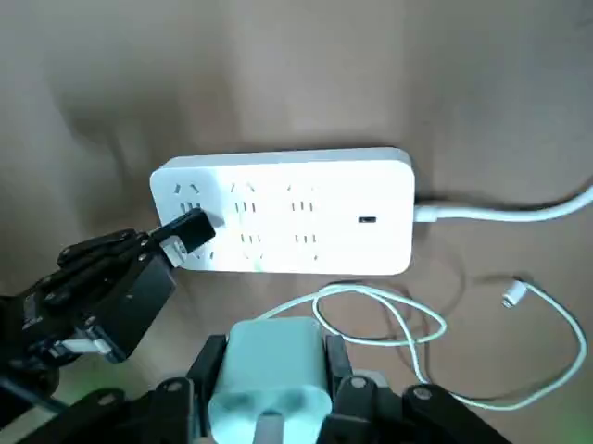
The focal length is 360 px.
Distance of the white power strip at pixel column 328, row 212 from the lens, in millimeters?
241mm.
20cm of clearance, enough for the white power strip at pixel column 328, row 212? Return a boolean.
True
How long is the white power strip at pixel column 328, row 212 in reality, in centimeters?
18.0cm.
